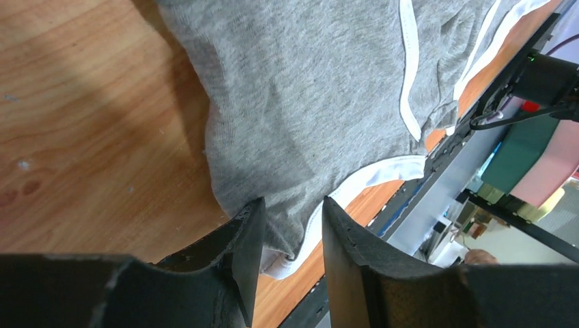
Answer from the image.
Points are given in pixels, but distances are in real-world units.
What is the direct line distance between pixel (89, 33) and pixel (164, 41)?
0.7 in
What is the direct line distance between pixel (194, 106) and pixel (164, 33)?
1.0 in
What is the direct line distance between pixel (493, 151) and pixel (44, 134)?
39.8 in
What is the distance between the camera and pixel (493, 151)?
33.6 in
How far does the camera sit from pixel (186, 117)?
3.8 in
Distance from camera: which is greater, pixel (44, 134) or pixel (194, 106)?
pixel (194, 106)
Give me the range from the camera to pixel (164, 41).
3.1 in
